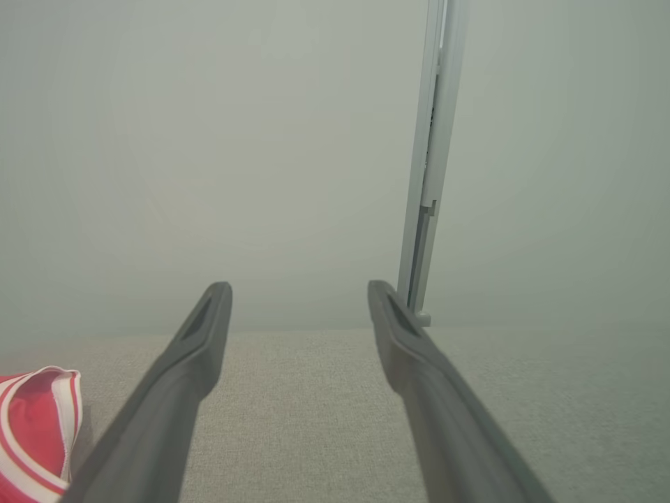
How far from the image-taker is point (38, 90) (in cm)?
52.0

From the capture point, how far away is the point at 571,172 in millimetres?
750

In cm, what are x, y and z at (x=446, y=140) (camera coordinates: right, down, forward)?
(21.5, -21.6, 69.3)

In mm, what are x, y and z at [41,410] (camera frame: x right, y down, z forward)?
(-212, 115, 219)

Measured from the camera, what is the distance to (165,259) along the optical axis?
25.50 inches

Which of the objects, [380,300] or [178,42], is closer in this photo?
[380,300]

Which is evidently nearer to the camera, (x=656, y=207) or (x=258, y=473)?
(x=258, y=473)

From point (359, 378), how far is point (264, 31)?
1.853 feet

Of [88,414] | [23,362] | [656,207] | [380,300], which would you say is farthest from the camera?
[656,207]

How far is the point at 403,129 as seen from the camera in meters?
0.668

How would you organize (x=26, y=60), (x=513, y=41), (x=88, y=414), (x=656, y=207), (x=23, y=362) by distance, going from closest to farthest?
(x=88, y=414)
(x=23, y=362)
(x=26, y=60)
(x=513, y=41)
(x=656, y=207)

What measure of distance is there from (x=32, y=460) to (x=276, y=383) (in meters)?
0.205

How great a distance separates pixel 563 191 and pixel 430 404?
2.789 feet

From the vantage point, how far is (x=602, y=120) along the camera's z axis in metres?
0.724

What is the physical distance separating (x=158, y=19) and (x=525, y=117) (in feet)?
2.249

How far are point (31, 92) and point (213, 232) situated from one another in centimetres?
37.4

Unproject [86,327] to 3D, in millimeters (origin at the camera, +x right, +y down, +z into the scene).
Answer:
(-512, 157, 654)

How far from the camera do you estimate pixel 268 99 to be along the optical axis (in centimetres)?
60.4

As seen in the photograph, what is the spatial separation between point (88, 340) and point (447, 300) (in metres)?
0.704

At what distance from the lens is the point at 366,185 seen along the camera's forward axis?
2.252ft

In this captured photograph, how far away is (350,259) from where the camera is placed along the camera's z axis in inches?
28.57

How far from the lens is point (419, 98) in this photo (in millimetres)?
656

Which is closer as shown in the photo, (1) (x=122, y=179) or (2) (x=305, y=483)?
(2) (x=305, y=483)
